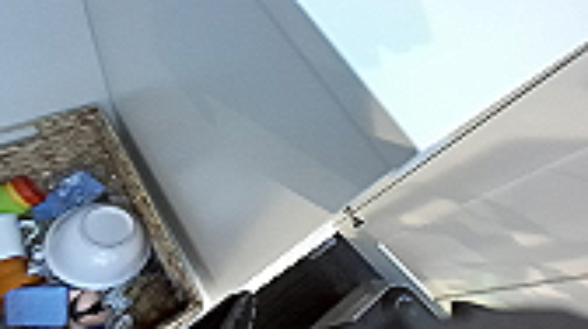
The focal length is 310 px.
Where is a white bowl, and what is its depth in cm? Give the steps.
Location: (96, 246)
Edges: (96, 204), (96, 288)
Apparent size = 288 - 204 = 84 px
Physical size ~ 16.0 cm
Distance = focal length * physical size / apparent size = 310 * 16.0 / 84 = 59.0 cm
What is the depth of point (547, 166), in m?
0.44
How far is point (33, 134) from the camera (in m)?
0.63
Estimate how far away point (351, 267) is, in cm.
94.5
